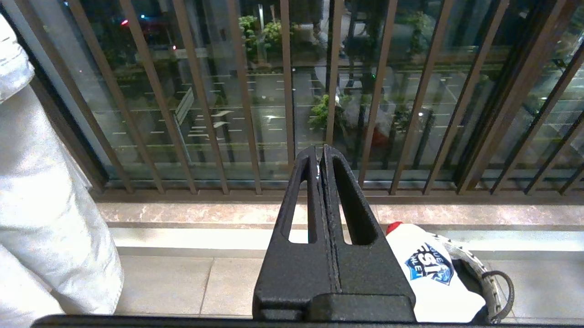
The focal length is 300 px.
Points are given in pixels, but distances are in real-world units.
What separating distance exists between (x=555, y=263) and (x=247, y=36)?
1462mm

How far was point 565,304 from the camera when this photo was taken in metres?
1.086

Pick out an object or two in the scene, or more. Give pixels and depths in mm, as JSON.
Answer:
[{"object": "garment", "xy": [433, 278], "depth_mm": 776}, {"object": "laundry basket", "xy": [483, 278], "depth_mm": 830}]

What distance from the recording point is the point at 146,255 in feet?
4.221

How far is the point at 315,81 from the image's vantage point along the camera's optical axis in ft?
2.997

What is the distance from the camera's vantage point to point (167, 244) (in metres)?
1.325

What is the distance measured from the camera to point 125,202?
1265 mm

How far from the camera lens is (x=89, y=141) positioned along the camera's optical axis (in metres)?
1.137

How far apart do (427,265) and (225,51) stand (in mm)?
815

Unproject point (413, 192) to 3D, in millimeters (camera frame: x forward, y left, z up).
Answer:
(1251, -508, -120)

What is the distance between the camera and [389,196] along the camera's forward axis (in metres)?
1.225

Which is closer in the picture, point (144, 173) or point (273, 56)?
point (273, 56)

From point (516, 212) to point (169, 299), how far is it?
1.449 meters

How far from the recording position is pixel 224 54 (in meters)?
0.862

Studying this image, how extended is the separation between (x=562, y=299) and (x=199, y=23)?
1.577m

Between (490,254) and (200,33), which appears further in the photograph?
(490,254)

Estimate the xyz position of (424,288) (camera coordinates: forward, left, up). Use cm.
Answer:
(76.4, -34.2, -32.2)
